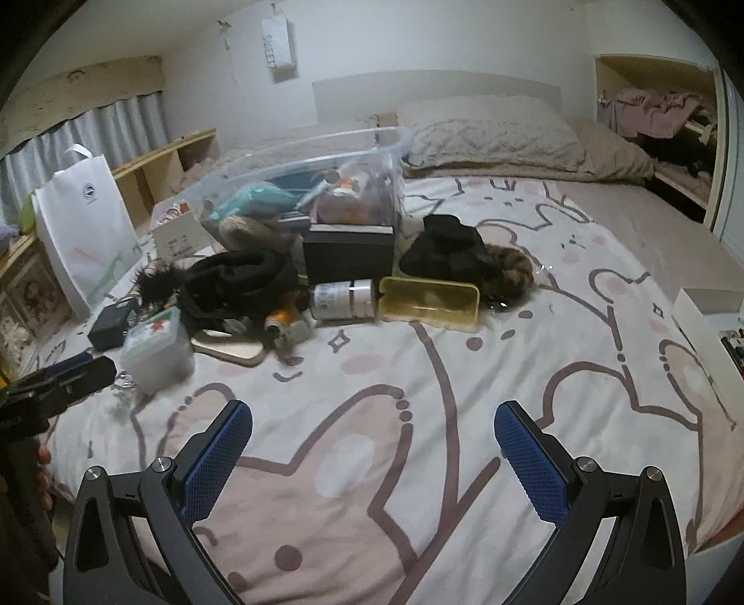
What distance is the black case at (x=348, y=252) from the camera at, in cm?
34.3 centimeters.

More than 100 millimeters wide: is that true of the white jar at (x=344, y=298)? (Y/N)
N.

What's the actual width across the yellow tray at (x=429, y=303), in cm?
5.6 centimeters.

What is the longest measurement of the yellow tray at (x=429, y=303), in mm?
123 millimeters.

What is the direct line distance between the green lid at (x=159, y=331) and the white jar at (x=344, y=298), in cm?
25.6 centimeters.

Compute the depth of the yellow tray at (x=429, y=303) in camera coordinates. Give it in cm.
35.6 centimeters.

